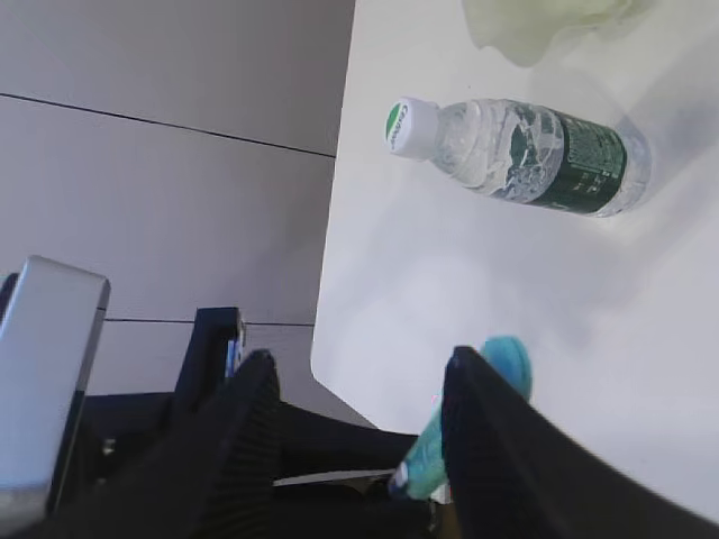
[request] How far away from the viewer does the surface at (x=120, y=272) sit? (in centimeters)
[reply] Its depth is about 131.0 cm.
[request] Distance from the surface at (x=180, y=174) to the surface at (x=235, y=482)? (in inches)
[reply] 52.1 in
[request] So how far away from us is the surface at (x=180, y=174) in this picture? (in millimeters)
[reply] Depth: 1323 mm.
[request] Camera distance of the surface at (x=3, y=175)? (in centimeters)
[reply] It's roughly 117.4 cm from the lens.
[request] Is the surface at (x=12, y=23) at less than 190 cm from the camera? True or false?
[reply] True
